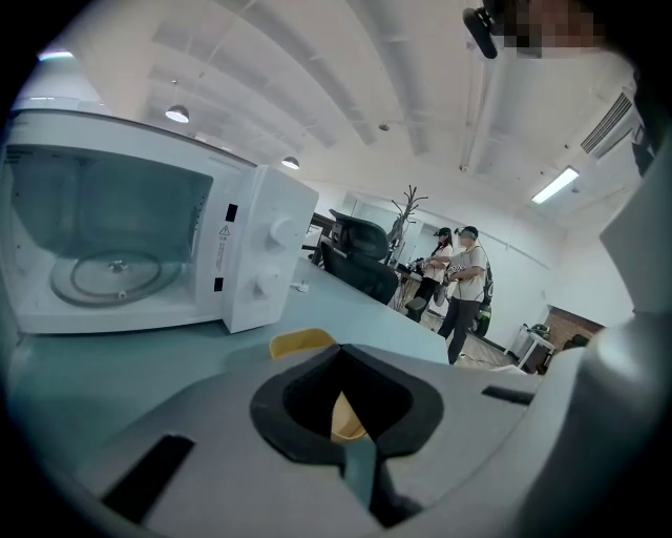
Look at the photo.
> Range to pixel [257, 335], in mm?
Looking through the camera, pixel [257, 335] is about 244 mm away.
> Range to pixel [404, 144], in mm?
Looking through the camera, pixel [404, 144] is about 3399 mm away.
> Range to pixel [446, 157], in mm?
Looking through the camera, pixel [446, 157] is about 3135 mm away.
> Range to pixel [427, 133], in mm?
Looking through the camera, pixel [427, 133] is about 2641 mm away.
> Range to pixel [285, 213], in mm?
Looking through the camera, pixel [285, 213] is about 199 mm away.
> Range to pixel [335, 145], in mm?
Looking through the camera, pixel [335, 145] is about 4416 mm away.
